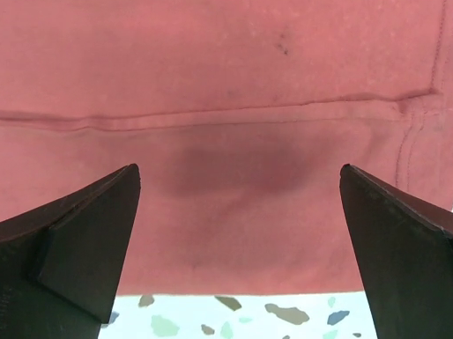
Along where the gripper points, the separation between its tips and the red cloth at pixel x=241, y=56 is 6 centimeters.
